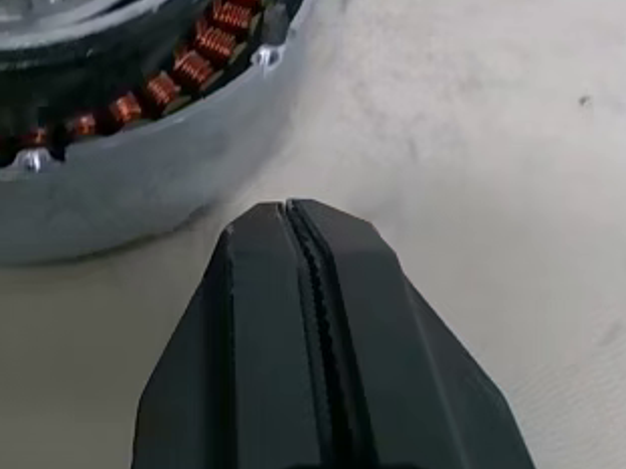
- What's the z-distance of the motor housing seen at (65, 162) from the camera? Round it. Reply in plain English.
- 9 cm or so.
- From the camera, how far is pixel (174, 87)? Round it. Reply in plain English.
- That's 10 cm.
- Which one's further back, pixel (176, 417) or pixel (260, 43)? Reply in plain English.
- It would be pixel (260, 43).
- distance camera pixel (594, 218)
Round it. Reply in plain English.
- Roughly 13 cm.
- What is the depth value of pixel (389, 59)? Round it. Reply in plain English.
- It's about 14 cm away.
